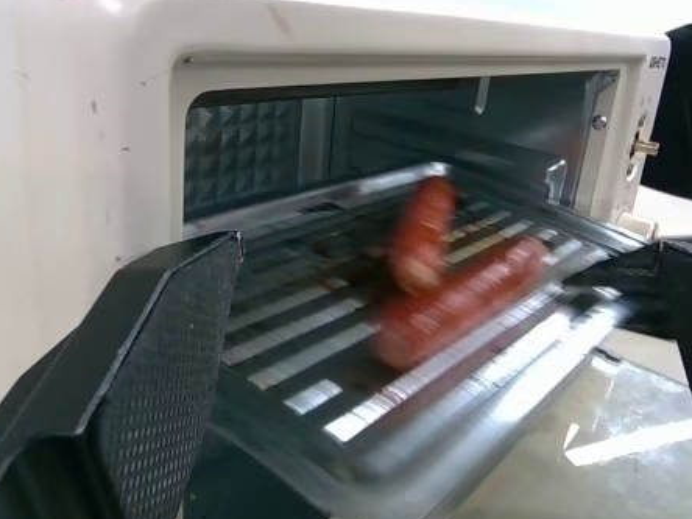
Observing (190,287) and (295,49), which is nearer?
(190,287)

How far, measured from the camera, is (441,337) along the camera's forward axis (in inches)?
8.67

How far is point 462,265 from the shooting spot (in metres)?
0.266

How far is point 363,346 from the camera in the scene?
213mm

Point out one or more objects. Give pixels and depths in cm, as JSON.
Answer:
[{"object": "tray", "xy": [421, 359], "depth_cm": 20.8}]

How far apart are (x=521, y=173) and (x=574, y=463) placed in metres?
0.170

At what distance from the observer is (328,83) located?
0.147 metres

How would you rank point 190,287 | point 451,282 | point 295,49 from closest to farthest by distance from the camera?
point 190,287 → point 295,49 → point 451,282

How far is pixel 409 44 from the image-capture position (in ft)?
0.504

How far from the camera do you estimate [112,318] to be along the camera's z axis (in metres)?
0.072

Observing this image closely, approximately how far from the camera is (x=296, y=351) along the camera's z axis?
0.208m

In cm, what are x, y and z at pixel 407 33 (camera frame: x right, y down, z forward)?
(1.6, -5.8, 15.2)

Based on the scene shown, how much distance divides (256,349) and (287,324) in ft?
0.065

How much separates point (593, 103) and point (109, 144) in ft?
0.965

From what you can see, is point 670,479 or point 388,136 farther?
point 388,136

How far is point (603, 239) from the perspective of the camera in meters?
0.318

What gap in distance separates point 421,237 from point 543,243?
0.081 metres

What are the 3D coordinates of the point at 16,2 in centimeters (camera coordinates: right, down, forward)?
(-6.0, -4.7, 11.4)
